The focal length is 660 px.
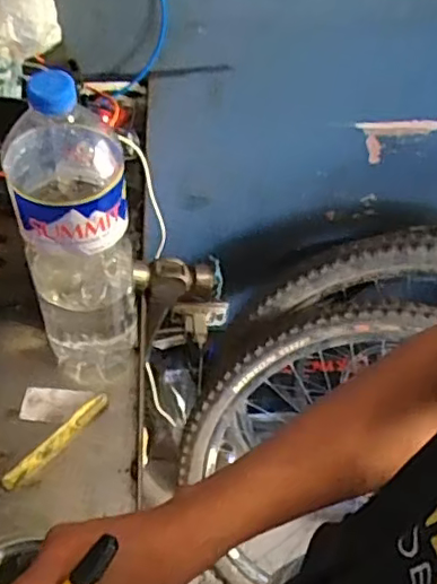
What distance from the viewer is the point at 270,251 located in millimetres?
1242

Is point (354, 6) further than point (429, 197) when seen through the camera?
No

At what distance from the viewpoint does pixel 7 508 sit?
564mm

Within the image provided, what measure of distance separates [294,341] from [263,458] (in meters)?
0.672

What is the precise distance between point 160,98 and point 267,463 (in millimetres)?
668

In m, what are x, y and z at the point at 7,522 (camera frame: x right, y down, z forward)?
(-0.185, 0.203, 0.558)

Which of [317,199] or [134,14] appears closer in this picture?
[134,14]

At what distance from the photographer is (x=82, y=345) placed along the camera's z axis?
0.628 meters

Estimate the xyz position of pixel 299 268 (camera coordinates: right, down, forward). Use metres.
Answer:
(0.137, -0.039, 1.123)

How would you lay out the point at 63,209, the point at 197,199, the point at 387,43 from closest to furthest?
the point at 63,209 < the point at 387,43 < the point at 197,199

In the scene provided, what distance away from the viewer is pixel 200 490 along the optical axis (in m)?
0.438

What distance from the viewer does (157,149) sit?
102.1 cm

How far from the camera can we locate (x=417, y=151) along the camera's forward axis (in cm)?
107.2

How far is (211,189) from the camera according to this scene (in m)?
1.090

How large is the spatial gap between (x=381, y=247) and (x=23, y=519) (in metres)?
0.717

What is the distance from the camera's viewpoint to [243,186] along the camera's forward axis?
3.595ft

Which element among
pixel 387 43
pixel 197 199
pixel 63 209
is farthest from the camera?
pixel 197 199

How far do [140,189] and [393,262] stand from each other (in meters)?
0.462

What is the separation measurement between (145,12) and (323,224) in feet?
1.626

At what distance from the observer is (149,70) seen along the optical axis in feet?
2.975

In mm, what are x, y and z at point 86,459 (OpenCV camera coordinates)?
(-124, 158, 604)

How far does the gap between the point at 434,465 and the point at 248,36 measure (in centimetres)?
67.9

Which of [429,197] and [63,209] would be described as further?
[429,197]
